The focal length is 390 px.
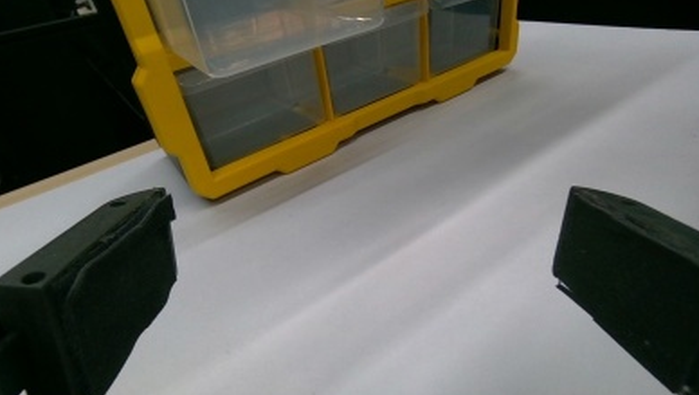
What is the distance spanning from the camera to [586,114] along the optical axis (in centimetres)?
36.7

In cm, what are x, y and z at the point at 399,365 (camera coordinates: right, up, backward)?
(2.3, -7.9, -18.3)

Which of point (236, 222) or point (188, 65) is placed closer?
point (188, 65)

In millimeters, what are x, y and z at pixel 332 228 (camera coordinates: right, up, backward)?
(-12, -22, -275)

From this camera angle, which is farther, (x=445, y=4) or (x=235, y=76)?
(x=445, y=4)

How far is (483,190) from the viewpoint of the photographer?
0.948 ft

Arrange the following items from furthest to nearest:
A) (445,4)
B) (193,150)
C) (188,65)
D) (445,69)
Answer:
(445,69), (445,4), (193,150), (188,65)

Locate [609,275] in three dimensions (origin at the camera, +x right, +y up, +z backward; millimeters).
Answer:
(52, -16, -80)

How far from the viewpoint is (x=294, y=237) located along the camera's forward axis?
0.27 metres

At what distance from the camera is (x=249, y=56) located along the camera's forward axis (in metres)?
0.20

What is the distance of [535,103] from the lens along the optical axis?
39.8 centimetres

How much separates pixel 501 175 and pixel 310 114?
0.17m

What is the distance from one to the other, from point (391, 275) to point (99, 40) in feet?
3.83

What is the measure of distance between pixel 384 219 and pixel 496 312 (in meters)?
0.10

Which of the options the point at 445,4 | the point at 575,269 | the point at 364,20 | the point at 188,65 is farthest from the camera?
the point at 445,4

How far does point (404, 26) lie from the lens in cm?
36.8

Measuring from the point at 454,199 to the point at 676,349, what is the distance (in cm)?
21.7

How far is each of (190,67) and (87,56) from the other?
1009 mm

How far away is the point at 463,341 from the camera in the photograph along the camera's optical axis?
7.46 inches

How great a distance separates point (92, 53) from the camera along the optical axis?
1.03 meters

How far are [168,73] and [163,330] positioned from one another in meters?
0.17

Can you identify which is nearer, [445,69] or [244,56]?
[244,56]

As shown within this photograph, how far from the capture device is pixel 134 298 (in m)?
0.07
